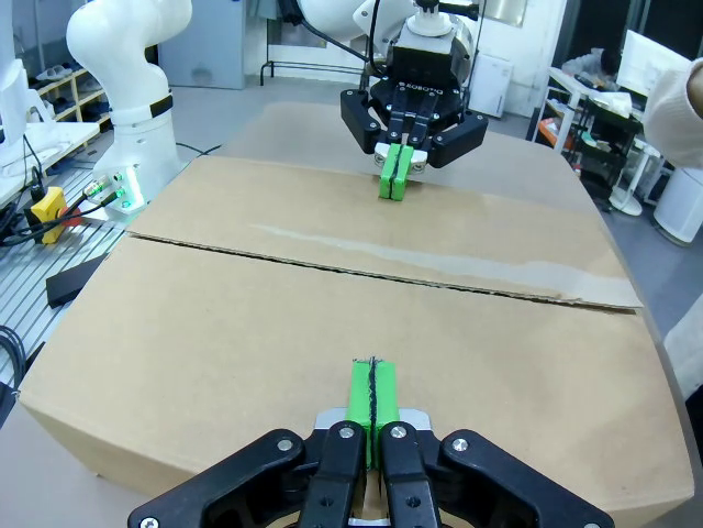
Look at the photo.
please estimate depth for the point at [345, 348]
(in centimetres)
It's roughly 18.4 centimetres from the lens.
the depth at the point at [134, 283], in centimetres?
I'd estimate 19.8 centimetres.
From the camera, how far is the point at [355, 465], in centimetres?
The point at [355, 465] sits about 8.7 centimetres away.
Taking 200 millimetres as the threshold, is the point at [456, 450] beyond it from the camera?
no
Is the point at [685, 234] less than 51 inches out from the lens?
no
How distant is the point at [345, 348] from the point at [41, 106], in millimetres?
Approximately 1061 millimetres.
